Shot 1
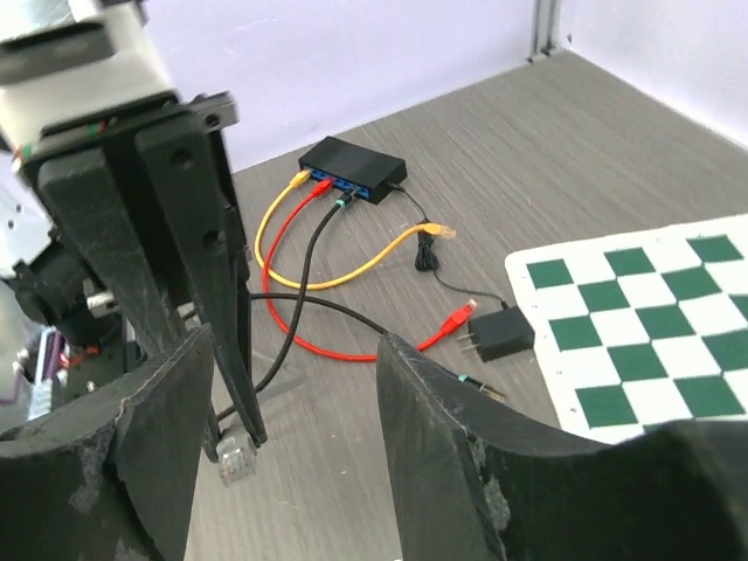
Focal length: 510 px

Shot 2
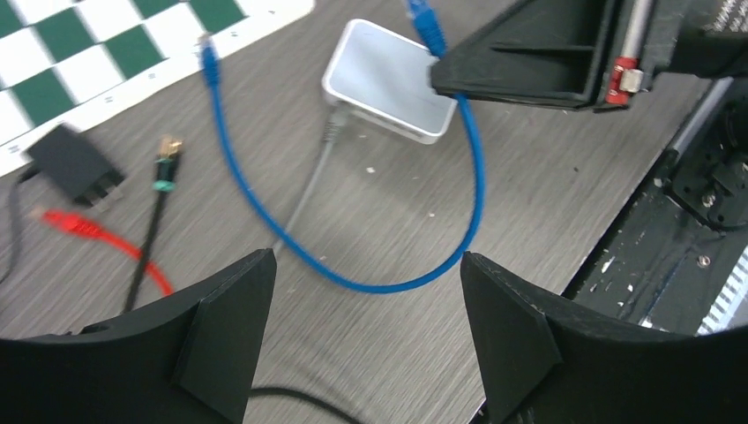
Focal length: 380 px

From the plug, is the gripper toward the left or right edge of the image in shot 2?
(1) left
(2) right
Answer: (2) right
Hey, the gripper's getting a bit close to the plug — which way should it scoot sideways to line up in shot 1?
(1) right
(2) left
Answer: (1) right
